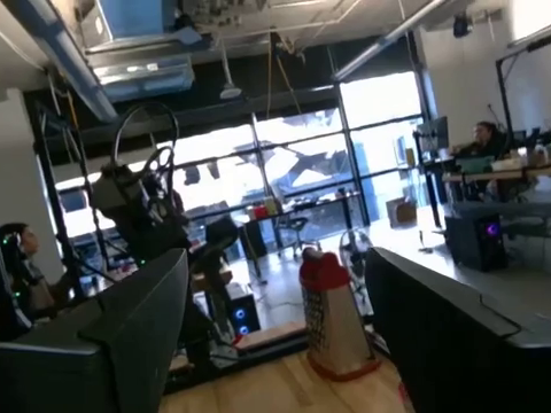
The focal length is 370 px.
Could you estimate how far pixel 68,171 is from the camera? Give it in feet. Answer in JSON.

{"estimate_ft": 12}

Could you estimate how far pixel 542,73 is from the camera? Give it in feet. Answer in JSON.

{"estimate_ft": 15}

Could you estimate how far pixel 436,187 is from the camera? Give it in feet. Answer in JSON.

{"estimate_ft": 14}

Could you estimate how far pixel 418,186 is from the camera? Give it in feet. Answer in JSON.

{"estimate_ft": 17}

Could you estimate how far pixel 349,154 is from the camera? Give it in feet. Answer in JSON.

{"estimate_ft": 17}

Could you estimate how far pixel 372,157 is from the camera? Give it in feet. Answer in JSON.

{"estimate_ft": 17}

In this image, is pixel 175,326 over 0.6 feet away from the camera? Answer in JSON.

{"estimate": false}

